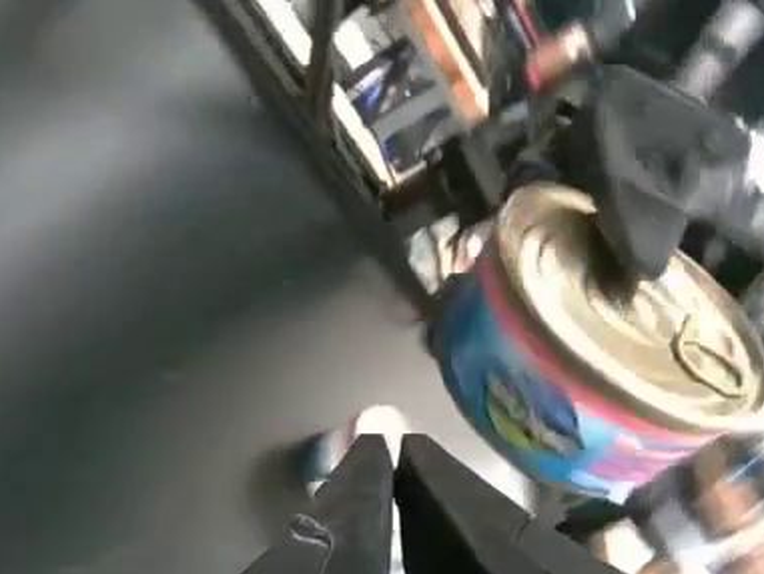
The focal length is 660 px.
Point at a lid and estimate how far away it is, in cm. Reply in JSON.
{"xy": [660, 334], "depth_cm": 17.6}
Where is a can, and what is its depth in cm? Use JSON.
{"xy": [602, 372], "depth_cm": 15.0}
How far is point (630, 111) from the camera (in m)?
0.217
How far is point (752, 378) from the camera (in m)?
0.181
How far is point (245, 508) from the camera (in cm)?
36.7
